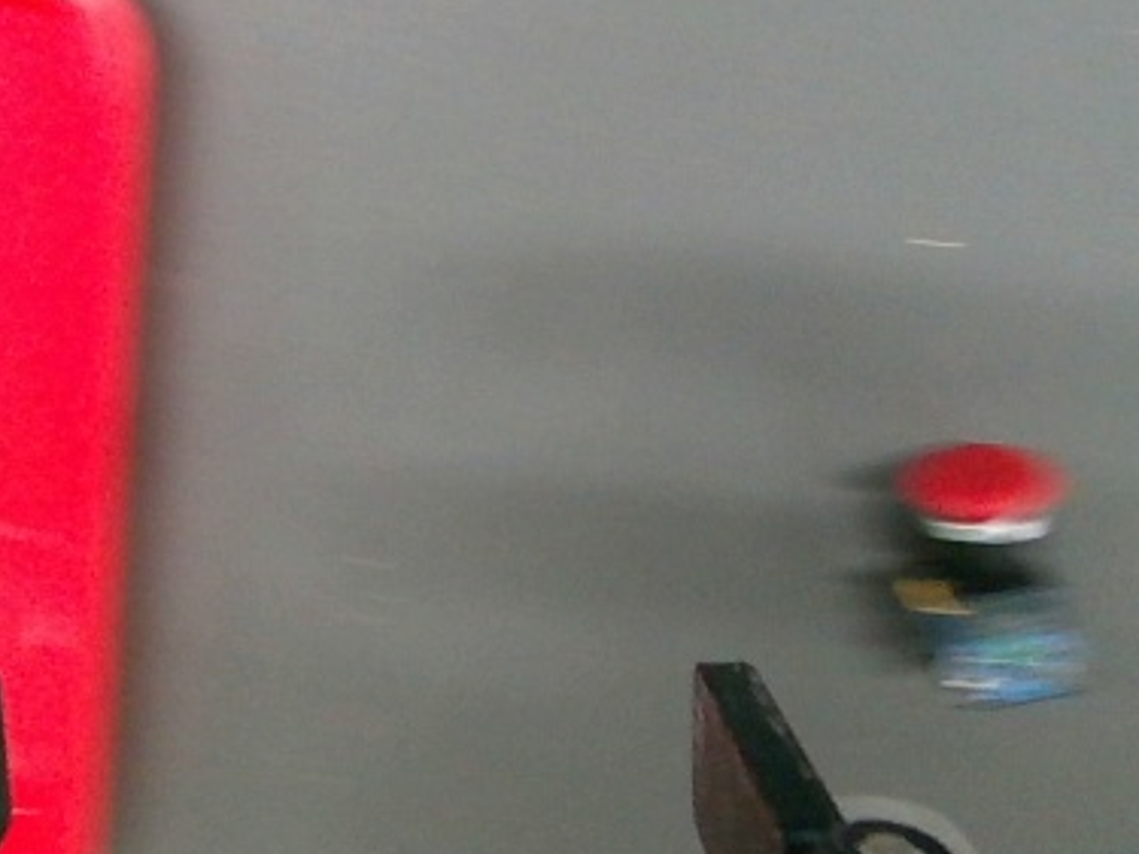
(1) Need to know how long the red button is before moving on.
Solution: 2.2 inches
